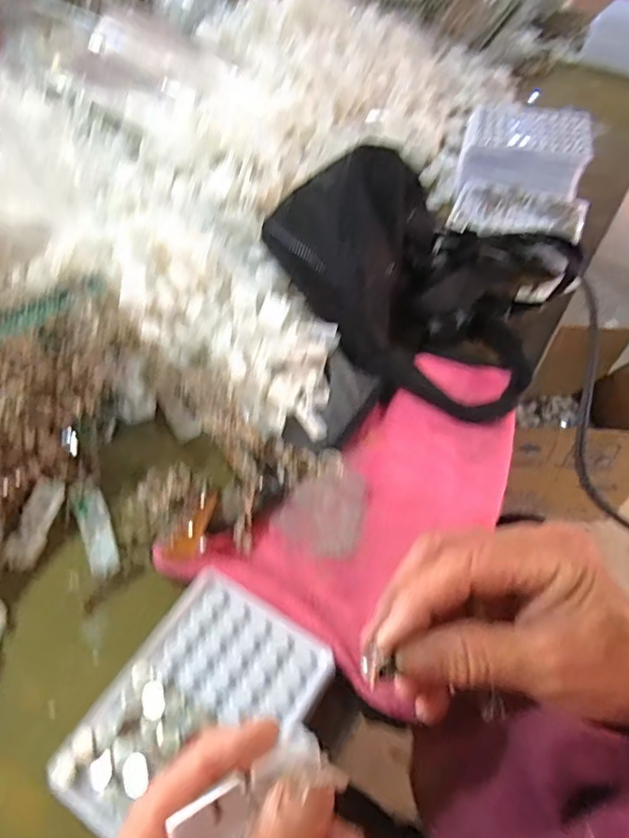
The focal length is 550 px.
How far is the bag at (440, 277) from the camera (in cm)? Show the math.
Edge pixels: (261, 226), (530, 364)
True size ≈ 26.2 cm
Apparent size = √((530 - 261)² + (364 - 226)²) = 302 px
Depth = focal length · true size / apparent size = 550 · 26.2 / 302 = 47.7 cm
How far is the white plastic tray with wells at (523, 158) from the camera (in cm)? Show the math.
Edge pixels: (459, 153), (592, 152)
True size ≈ 14.9 cm
Apparent size = √((592 - 459)² + (153 - 152)²) = 133 px
Depth = focal length · true size / apparent size = 550 · 14.9 / 133 = 61.6 cm
